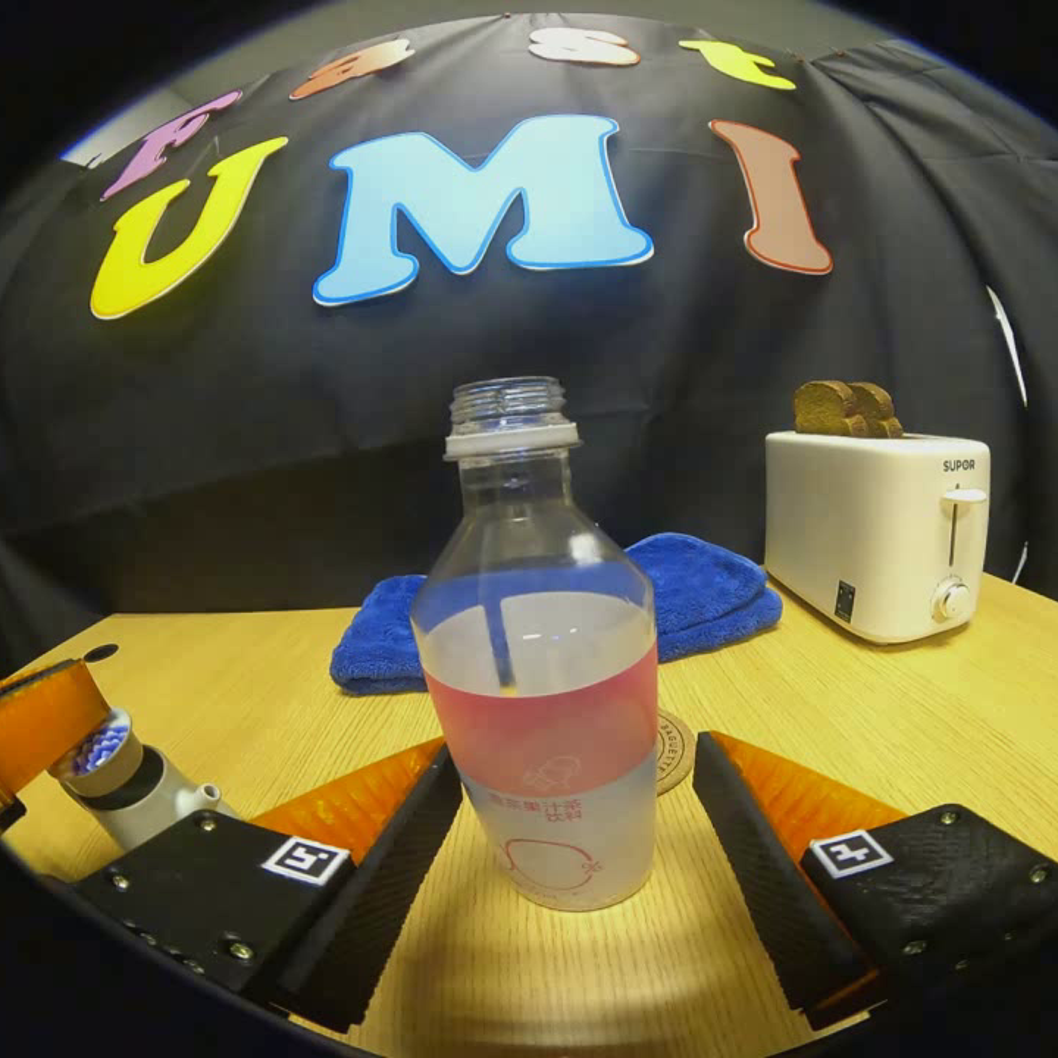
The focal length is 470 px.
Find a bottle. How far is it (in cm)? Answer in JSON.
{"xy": [534, 604], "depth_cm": 9.1}
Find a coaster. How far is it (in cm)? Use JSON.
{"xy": [670, 732], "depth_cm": 23.7}
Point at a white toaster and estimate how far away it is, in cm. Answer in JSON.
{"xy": [873, 497], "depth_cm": 26.4}
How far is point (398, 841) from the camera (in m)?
0.082
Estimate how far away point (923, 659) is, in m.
0.258
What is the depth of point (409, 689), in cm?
29.8
